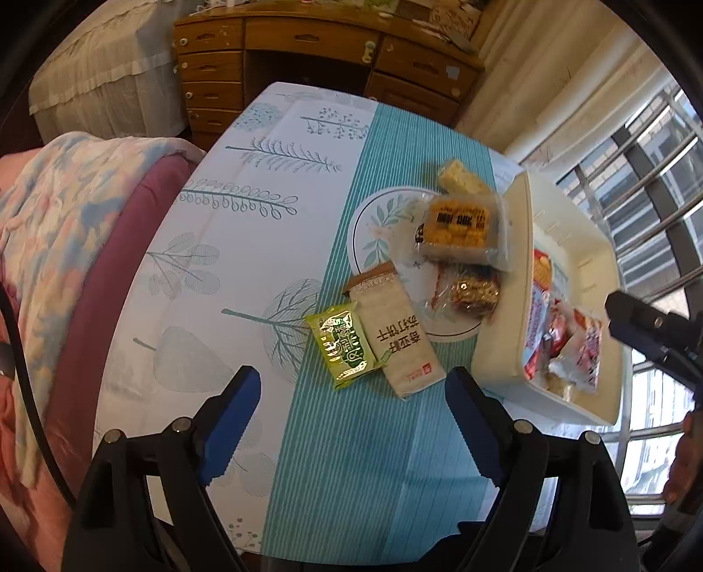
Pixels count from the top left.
**Would pushing the gold-ish candy wrapper toward the green foil packet at (345, 348) send it rightward in this image?**
No.

**If you removed whichever of the gold-ish candy wrapper or the green foil packet at (345, 348) is further left in the image, which would remain?**
The gold-ish candy wrapper.

